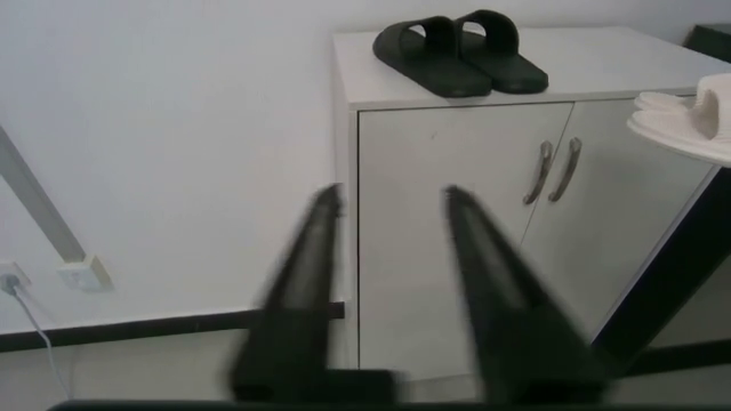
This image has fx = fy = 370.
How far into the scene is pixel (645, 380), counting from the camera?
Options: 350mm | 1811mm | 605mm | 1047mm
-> 1047mm
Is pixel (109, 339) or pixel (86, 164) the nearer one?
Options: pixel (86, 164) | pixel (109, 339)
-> pixel (86, 164)
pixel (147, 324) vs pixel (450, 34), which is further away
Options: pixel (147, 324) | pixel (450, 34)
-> pixel (147, 324)
